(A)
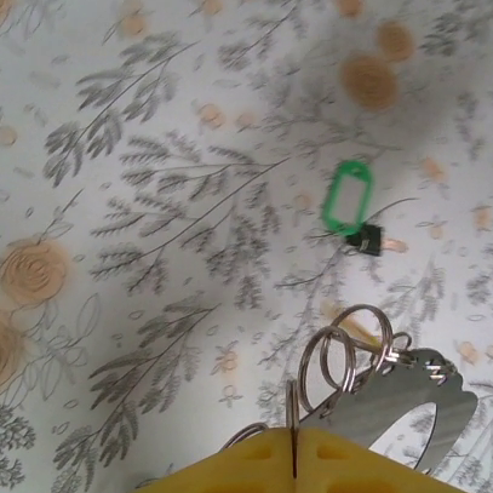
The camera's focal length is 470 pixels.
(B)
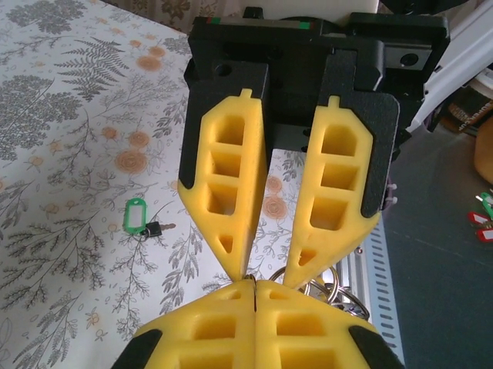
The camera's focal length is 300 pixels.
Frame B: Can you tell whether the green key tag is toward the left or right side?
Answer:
left
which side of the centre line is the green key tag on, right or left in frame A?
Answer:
right
